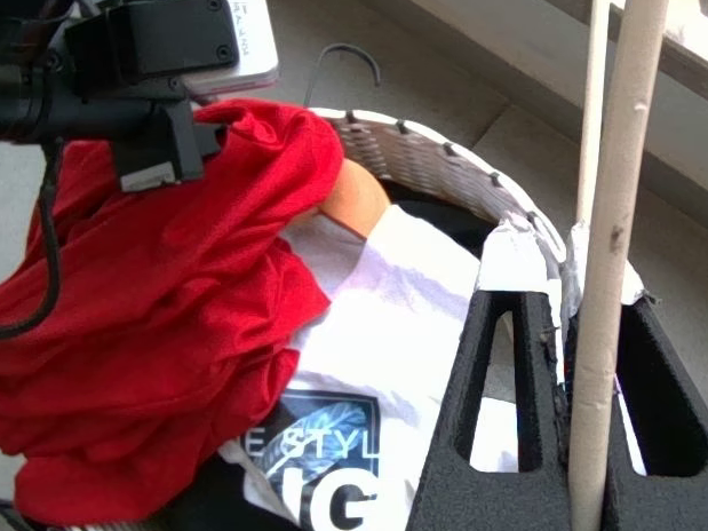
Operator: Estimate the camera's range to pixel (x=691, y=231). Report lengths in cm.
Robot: around 78.7 centimeters
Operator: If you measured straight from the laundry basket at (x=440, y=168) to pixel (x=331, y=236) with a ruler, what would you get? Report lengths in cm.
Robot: around 9.5 centimeters
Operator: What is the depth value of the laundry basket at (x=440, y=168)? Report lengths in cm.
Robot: around 53.6 centimeters
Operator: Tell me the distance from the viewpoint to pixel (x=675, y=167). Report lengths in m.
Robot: around 0.735 meters
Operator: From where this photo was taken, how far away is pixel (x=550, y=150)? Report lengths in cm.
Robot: around 85.6 centimeters
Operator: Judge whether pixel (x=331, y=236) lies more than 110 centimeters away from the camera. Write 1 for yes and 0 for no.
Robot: 0
